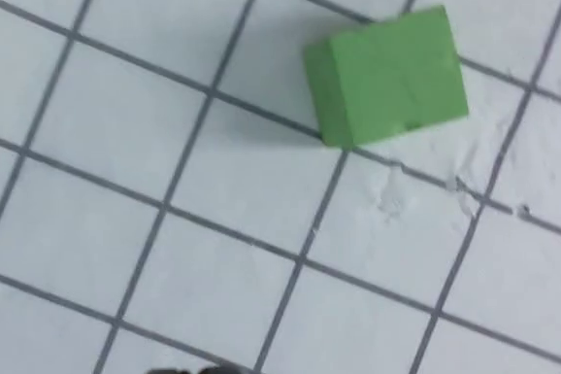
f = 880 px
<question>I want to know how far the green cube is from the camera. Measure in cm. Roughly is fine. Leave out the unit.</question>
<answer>25</answer>
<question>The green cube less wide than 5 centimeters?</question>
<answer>yep</answer>
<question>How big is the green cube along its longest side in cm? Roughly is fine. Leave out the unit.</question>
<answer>5</answer>
